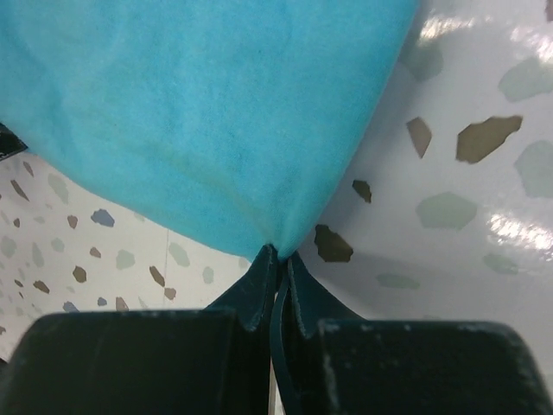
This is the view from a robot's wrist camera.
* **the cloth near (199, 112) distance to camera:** 5.3 inches
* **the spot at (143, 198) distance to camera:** 6.3 inches
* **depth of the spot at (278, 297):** 3.6 inches
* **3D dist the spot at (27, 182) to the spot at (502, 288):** 10.7 inches
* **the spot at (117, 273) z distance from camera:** 8.5 inches
